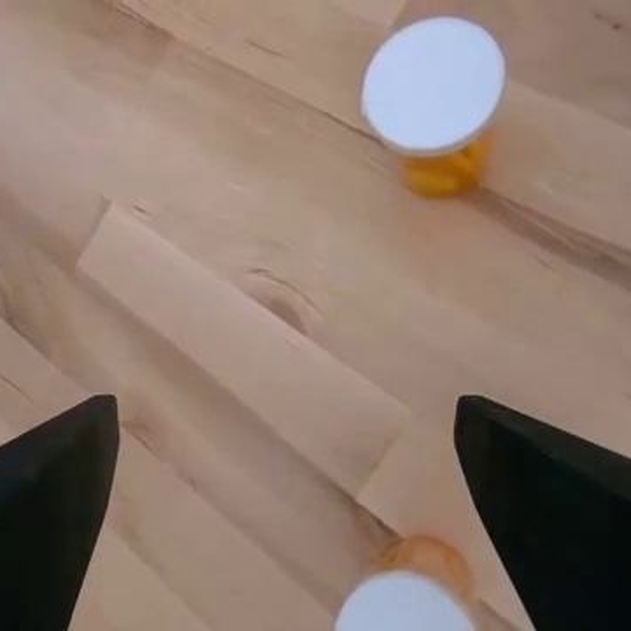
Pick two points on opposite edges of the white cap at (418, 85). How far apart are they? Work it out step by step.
Physical span ≈ 4.3 cm
Endpoints: (365, 85), (503, 85)
Span in pixels = 503 − 365 = 138 px
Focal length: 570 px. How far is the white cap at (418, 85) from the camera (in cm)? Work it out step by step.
Distance from the camera = focal length × physical span / span in pixels = 570 × 4.3 / 138 = 17.8 cm
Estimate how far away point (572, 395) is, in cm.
21.8
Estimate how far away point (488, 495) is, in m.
0.095
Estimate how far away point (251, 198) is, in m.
0.278
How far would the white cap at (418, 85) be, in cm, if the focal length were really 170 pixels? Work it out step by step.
Distance from the camera = focal length × physical span / span in pixels = 170 × 4.3 / 138 = 5.3 cm
